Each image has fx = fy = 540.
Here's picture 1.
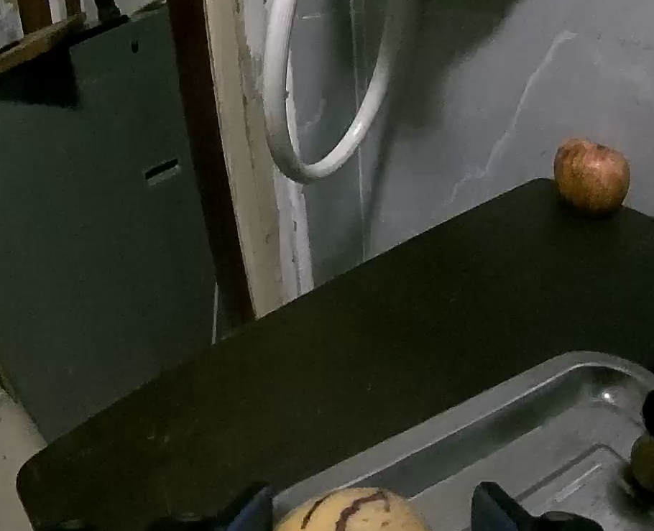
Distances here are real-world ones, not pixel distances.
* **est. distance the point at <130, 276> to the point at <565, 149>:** 781 mm
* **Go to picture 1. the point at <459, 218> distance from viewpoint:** 391 mm
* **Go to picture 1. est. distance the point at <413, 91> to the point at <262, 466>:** 452 mm
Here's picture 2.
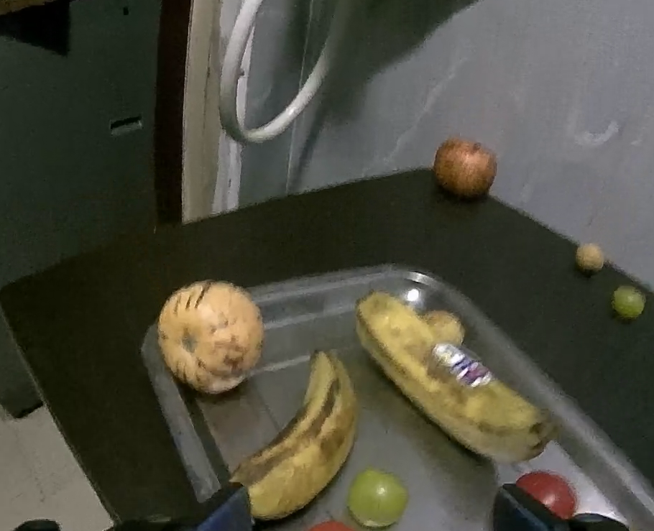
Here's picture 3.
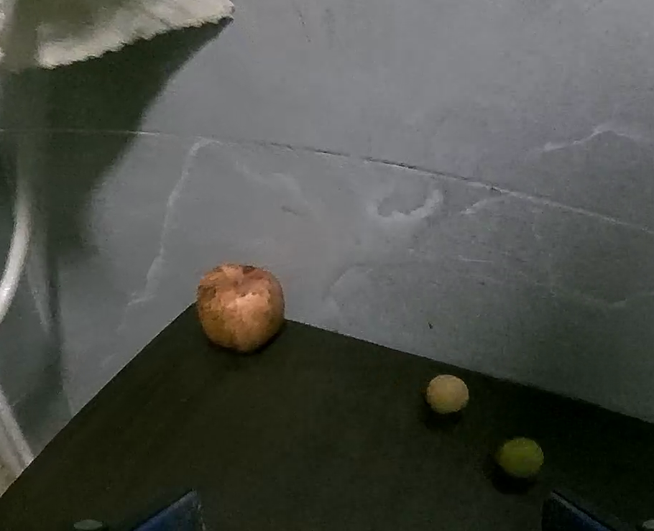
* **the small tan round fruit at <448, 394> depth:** 329 mm
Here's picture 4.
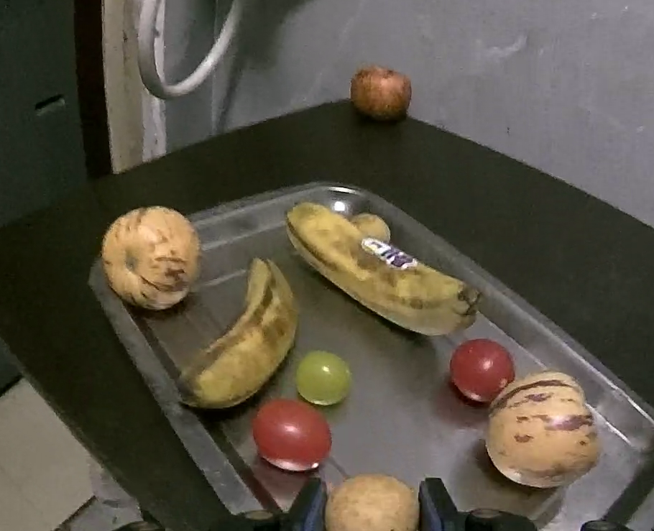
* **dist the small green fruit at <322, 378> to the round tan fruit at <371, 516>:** 105 mm
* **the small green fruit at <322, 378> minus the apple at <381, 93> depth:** -298 mm
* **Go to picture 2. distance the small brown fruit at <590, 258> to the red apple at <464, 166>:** 152 mm
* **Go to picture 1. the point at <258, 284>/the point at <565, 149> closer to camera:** The point at <565, 149>
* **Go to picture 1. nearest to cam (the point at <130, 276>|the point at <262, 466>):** The point at <262, 466>
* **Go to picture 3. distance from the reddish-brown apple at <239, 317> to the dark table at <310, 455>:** 107 mm
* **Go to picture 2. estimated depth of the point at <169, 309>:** 248 mm
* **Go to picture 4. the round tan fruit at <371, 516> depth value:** 130 mm
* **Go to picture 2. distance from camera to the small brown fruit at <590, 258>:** 437 mm
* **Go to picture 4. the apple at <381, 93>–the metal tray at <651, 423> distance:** 411 mm
